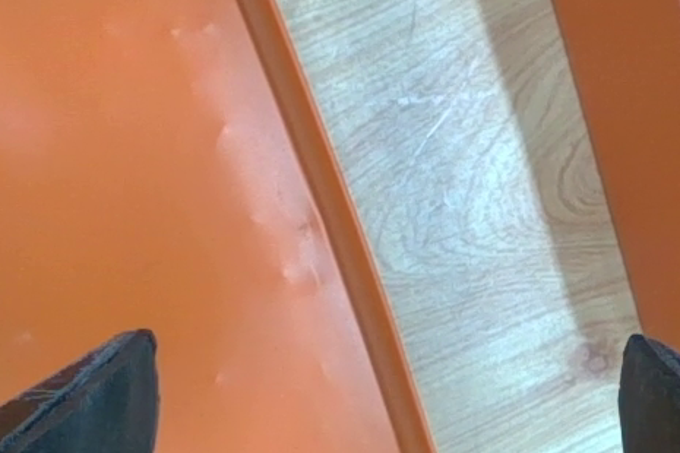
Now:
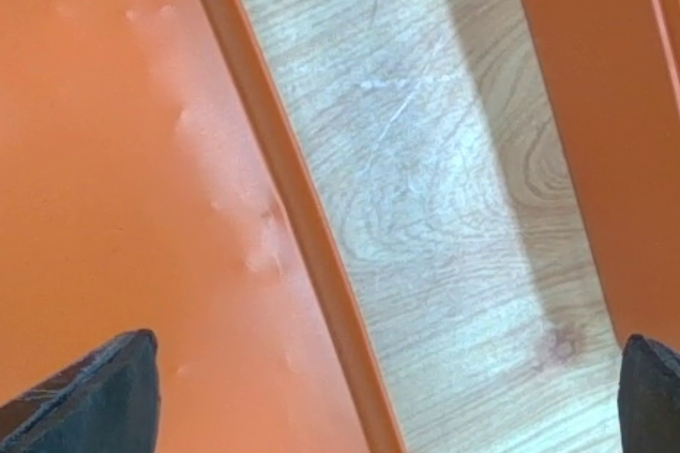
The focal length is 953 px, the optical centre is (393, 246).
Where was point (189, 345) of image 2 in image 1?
[226, 354]
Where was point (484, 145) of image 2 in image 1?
[519, 161]
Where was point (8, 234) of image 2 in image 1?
[55, 243]
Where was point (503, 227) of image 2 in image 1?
[538, 242]
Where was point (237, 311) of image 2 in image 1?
[275, 322]
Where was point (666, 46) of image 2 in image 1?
out of view
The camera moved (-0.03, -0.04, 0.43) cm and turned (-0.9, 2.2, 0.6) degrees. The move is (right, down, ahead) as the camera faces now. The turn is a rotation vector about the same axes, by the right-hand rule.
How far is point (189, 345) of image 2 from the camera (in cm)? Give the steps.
In image 1: (226, 354)
Lens distortion: small
Without the rotation = (226, 354) rotated by (0.9, -2.2, -0.6) degrees = (189, 342)
Disparity in y = 342 - 345 = -3 px, too small to triangulate
Depth: about 22.0 cm
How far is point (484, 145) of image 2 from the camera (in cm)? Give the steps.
In image 1: (519, 161)
Lens distortion: small
Without the rotation = (519, 161) rotated by (0.9, -2.2, -0.6) degrees = (481, 145)
Disparity in x = 481 - 484 = -3 px, too small to triangulate
Depth: about 24.2 cm
